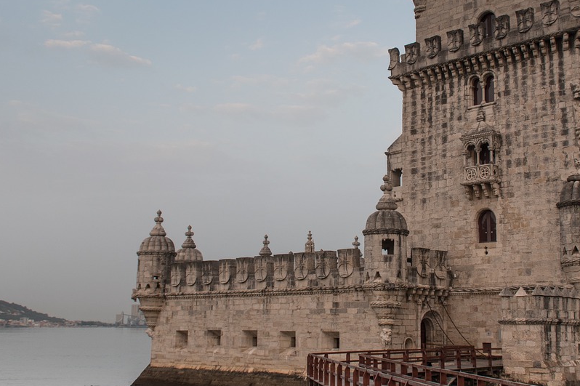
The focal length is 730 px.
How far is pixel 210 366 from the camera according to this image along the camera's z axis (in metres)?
34.6

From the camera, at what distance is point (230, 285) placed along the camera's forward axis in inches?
1366

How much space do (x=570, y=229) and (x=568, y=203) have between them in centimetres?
92

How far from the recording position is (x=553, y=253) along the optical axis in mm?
26483

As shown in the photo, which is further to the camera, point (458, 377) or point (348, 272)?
point (348, 272)

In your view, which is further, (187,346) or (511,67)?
(187,346)

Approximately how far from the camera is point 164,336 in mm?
37584

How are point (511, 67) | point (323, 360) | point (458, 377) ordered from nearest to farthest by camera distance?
point (458, 377) < point (323, 360) < point (511, 67)

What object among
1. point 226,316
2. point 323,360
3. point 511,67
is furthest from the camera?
point 226,316

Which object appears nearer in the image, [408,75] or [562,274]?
[562,274]

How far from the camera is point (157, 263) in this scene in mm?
37759

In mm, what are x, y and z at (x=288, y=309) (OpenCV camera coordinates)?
(-22, 5001, 31899)

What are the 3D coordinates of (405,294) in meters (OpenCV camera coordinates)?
(4.43, 3.88, 28.02)

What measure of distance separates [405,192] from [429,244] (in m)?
2.70

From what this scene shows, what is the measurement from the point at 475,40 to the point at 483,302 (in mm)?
10793

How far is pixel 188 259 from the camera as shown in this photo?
41086 mm

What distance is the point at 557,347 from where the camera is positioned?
23503mm

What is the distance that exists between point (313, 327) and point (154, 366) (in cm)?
1080

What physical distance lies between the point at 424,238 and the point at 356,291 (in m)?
3.97

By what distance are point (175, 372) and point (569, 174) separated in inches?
819

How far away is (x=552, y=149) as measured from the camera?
2715 centimetres

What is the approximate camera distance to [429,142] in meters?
31.2

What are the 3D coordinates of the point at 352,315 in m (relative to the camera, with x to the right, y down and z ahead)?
(2.48, 4.85, 29.24)
